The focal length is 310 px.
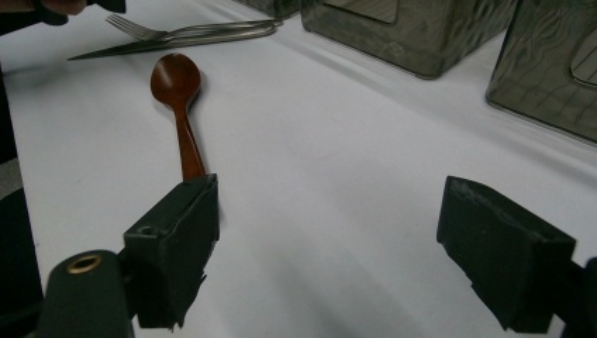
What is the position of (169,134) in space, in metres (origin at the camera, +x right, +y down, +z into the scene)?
(-0.094, -0.025, 0.224)

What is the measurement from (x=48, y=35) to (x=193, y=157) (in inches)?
14.59

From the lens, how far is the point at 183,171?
186mm

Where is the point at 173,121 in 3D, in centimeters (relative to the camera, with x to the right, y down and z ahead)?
(-9.5, -3.6, 23.4)

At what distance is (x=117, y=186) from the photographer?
0.20 metres

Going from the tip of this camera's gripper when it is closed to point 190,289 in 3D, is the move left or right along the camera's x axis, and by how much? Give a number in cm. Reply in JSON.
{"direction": "left", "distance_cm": 3.5}

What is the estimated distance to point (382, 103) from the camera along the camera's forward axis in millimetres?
208

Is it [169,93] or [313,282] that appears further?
[169,93]

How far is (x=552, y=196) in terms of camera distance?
14.3 centimetres

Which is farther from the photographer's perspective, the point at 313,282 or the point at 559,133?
the point at 559,133

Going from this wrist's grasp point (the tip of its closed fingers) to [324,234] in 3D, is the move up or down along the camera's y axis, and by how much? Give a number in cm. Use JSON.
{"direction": "down", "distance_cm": 2.6}

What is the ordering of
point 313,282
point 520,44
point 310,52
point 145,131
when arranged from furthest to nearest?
1. point 310,52
2. point 145,131
3. point 520,44
4. point 313,282

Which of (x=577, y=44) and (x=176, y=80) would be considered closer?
(x=577, y=44)

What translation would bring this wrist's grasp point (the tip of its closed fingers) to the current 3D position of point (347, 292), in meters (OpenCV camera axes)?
(0.012, 0.046, 0.018)

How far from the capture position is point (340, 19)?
0.25 m

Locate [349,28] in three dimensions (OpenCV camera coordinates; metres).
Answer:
(0.042, -0.114, 0.248)

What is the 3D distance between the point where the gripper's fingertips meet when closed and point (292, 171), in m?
0.07

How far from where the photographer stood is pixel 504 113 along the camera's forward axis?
0.18 meters

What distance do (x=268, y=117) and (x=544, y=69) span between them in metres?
0.16

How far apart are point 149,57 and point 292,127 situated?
8.05 inches

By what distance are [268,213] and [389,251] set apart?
64mm

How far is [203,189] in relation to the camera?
3.28 inches

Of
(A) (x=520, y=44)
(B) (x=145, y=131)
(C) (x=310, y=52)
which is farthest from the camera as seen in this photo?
(C) (x=310, y=52)

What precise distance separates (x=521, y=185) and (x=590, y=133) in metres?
0.05

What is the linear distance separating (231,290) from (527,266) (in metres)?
0.11

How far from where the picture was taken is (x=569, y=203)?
0.14m

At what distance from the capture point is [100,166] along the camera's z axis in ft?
0.69
